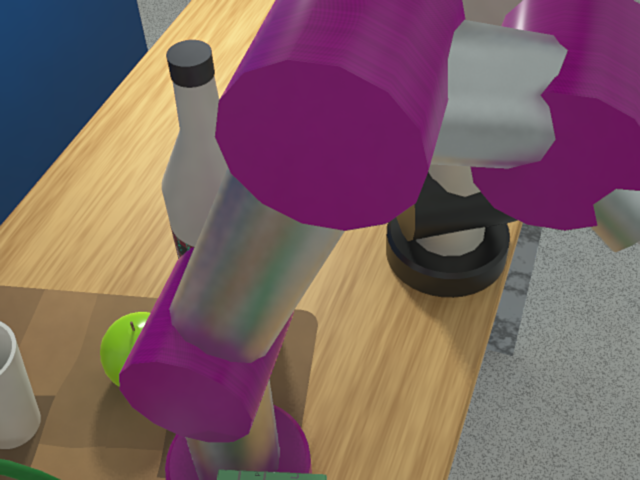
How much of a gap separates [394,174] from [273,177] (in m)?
0.051

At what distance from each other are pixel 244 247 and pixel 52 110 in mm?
975

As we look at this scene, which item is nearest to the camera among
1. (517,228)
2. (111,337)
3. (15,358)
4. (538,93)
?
(538,93)

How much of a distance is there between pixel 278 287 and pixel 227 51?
70.1 centimetres

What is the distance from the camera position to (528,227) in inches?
57.58

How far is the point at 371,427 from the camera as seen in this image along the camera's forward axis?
2.308 feet

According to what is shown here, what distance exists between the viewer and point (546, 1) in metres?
0.425

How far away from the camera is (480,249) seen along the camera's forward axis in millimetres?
785

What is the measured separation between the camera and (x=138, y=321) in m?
0.708

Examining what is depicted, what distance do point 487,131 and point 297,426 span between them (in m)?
0.372

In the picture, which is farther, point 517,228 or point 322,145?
point 517,228

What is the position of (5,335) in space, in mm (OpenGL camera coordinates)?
(-246, -75, -664)

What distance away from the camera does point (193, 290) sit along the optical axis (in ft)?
1.510

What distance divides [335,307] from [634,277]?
1270 mm

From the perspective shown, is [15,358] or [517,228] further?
[517,228]

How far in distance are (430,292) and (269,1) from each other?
1.778 feet

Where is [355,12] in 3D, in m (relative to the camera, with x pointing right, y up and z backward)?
(0.013, 0.085, -0.316)

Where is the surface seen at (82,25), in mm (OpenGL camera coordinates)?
(-366, 331, -1307)

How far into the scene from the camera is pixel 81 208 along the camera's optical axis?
0.889 metres

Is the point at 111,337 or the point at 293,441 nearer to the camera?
the point at 293,441

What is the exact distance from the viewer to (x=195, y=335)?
47.8 cm

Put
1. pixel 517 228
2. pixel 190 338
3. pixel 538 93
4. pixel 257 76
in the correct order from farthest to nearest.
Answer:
pixel 517 228 > pixel 190 338 > pixel 538 93 > pixel 257 76

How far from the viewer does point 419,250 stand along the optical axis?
0.787 meters
